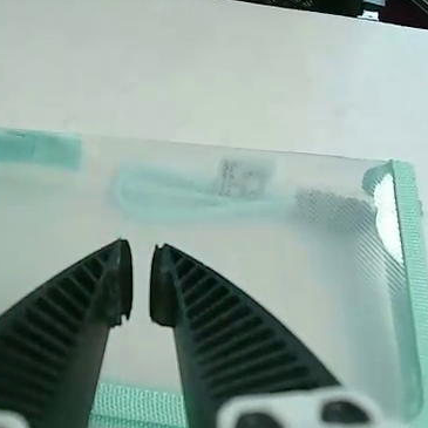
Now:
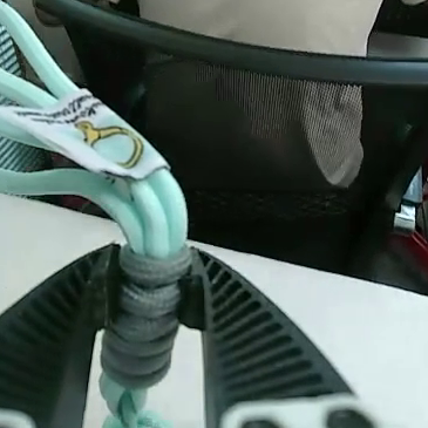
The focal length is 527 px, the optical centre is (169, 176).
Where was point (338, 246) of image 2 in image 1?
hidden
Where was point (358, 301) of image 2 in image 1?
[337, 36]
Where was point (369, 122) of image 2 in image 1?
out of view
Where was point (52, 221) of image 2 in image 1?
out of view
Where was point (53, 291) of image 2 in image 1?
on the gripper
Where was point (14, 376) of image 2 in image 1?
on the gripper
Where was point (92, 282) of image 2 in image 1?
on the gripper
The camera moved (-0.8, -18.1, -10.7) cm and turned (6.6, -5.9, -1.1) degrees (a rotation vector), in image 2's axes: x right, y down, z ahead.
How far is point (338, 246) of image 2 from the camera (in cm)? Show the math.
In image 1: hidden, so can't triangulate
Estimated depth: about 81.3 cm
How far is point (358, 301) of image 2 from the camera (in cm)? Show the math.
In image 1: (337, 36)
Lens distortion: small
Corrected for the turn = (337, 36) rotated by (-6.6, 5.9, 1.1) degrees = (396, 99)
Shift in y = 99 - 301 = -202 px
Pixels from centre = 99 - 176 = -77 px
Depth = (focal length * move down - pixels from centre * move ahead) / shift = (527 * (-18.1) - (-77) * (-10.7)) / (-202) = (-9538.7 - 823.9) / (-202) = -10362.6 / (-202) = 51.3 cm
